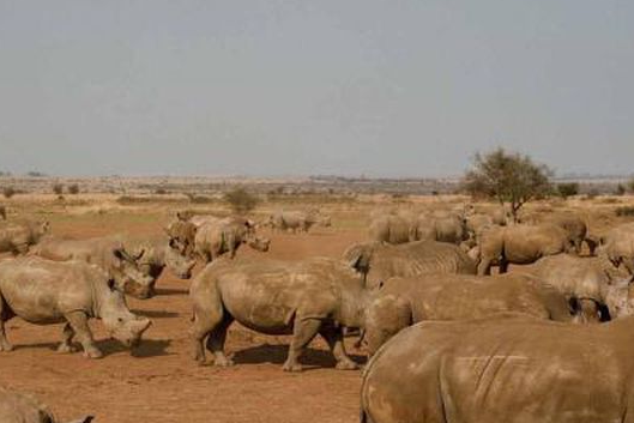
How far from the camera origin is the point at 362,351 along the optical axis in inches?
861

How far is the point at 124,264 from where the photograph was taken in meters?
27.9

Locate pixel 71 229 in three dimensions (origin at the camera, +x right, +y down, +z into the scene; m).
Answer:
(-11.20, 0.81, 57.60)

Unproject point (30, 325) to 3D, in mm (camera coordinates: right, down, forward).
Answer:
(-5971, 2366, 26183)

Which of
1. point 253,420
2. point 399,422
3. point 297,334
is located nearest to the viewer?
point 399,422

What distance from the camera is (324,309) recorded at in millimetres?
20408

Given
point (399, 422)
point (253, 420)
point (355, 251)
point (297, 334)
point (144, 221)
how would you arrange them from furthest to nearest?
point (144, 221) > point (355, 251) > point (297, 334) > point (253, 420) > point (399, 422)

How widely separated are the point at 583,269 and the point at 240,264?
670 centimetres

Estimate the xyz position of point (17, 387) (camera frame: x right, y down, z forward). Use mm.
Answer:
(-4465, 2620, 18651)

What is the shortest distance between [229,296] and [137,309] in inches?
330

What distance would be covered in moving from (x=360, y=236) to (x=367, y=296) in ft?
121

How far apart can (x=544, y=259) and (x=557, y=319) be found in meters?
7.04

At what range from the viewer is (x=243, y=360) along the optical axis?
71.5 ft

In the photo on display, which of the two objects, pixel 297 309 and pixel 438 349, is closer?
pixel 438 349

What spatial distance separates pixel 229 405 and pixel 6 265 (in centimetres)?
670

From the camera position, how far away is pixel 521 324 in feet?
36.1

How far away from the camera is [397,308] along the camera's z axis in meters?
19.0

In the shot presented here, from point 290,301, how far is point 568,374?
10598 millimetres

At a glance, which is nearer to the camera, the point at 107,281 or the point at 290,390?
the point at 290,390

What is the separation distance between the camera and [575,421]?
1009 centimetres

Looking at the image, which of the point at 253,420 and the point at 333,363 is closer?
the point at 253,420

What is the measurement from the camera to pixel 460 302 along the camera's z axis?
18453 millimetres

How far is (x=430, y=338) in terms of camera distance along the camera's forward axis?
10.8 m
